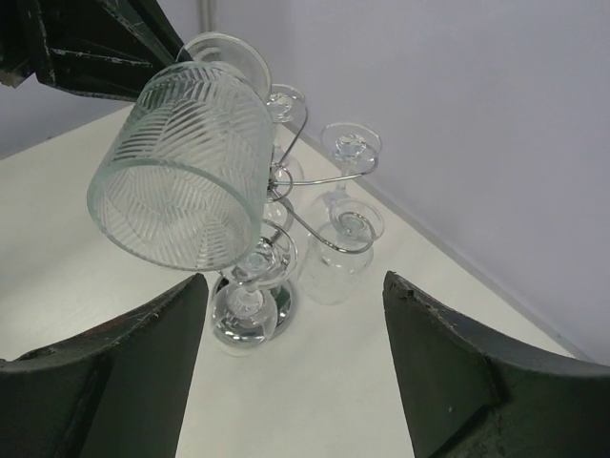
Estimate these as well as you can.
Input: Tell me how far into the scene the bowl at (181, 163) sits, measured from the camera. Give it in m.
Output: 0.131
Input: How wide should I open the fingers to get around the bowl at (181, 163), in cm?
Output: 6.7
